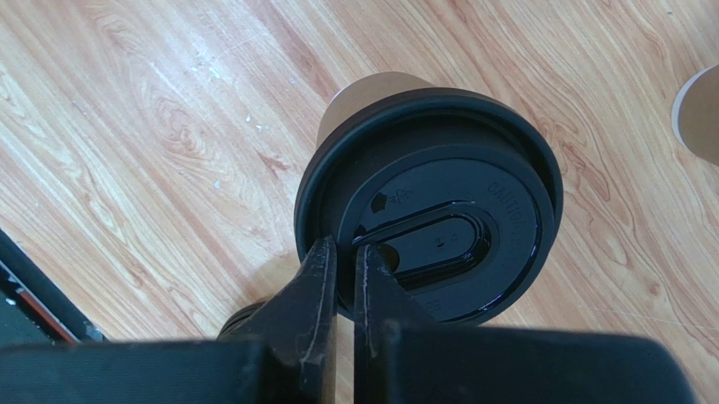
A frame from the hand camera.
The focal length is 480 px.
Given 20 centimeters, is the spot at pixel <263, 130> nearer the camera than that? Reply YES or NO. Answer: NO
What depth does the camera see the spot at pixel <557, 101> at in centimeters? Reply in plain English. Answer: The depth of the spot at pixel <557, 101> is 32.4 centimeters.
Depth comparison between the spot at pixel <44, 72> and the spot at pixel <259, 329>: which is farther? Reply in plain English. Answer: Depth comparison of the spot at pixel <44, 72> and the spot at pixel <259, 329>: the farther is the spot at pixel <44, 72>.
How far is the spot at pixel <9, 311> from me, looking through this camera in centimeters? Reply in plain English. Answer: The distance between the lens and the spot at pixel <9, 311> is 37.7 centimeters.
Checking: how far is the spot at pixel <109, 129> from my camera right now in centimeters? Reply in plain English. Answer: The depth of the spot at pixel <109, 129> is 33.6 centimeters.
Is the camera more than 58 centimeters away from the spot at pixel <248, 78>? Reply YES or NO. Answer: NO
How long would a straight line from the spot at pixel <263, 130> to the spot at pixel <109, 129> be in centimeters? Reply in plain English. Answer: The spot at pixel <263, 130> and the spot at pixel <109, 129> are 11.2 centimeters apart.
